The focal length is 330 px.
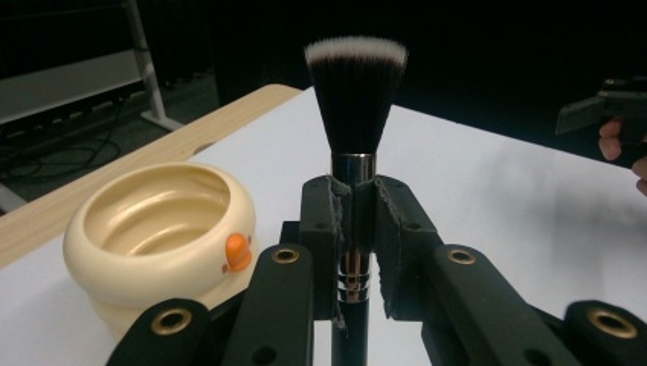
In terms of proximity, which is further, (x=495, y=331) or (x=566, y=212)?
(x=566, y=212)

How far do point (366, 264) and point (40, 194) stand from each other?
1672 mm

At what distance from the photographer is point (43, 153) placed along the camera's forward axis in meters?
1.531

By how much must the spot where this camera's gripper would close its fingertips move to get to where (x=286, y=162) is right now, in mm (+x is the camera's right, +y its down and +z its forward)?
(-54, -30, 287)

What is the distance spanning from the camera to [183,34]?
2075mm

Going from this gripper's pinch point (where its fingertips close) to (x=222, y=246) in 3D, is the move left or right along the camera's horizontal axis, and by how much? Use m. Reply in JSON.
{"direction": "left", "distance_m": 0.064}

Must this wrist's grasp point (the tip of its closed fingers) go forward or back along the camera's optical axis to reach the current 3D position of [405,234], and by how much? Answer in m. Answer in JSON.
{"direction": "back", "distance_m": 0.040}

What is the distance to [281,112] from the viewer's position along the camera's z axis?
50.5cm

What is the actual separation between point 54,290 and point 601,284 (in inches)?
17.76

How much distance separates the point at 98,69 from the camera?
1.456m

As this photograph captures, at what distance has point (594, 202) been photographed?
37.9 cm

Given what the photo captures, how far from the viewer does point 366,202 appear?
96mm

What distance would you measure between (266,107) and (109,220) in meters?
0.382

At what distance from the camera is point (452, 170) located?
412mm

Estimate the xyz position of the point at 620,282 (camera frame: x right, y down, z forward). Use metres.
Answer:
(0.264, 0.089, 0.290)

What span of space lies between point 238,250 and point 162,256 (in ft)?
0.123

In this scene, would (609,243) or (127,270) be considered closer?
(127,270)

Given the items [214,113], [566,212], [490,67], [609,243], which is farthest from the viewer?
[490,67]

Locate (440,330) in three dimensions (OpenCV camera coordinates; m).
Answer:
(0.023, 0.029, 0.065)

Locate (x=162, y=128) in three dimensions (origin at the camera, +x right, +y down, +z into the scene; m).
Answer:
(-0.848, -0.283, 1.750)

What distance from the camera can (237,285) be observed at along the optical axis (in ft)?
0.658

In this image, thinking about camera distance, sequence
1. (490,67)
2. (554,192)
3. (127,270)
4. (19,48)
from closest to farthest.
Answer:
(127,270), (554,192), (490,67), (19,48)

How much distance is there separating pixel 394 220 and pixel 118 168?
423 mm

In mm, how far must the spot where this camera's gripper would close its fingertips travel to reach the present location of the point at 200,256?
96

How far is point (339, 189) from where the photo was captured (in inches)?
3.72

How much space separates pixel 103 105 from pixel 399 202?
225.3cm

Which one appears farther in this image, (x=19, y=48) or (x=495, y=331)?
(x=19, y=48)
